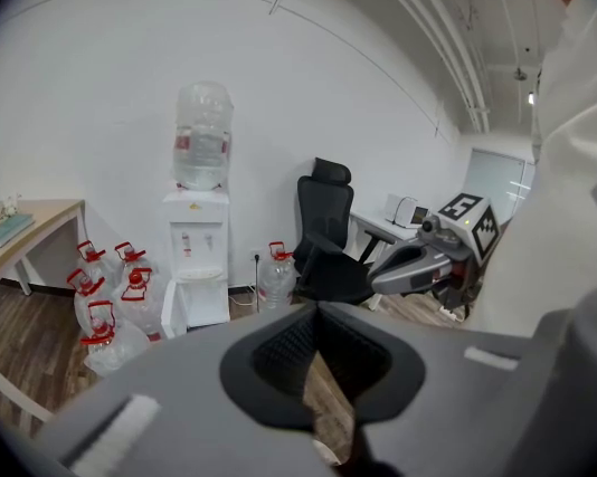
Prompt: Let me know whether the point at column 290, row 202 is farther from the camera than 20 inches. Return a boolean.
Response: True

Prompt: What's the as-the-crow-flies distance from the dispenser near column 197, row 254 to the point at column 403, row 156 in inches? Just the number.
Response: 83.5

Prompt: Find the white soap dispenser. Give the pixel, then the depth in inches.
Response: Not in view.

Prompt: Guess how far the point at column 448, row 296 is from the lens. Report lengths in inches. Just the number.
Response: 7.4

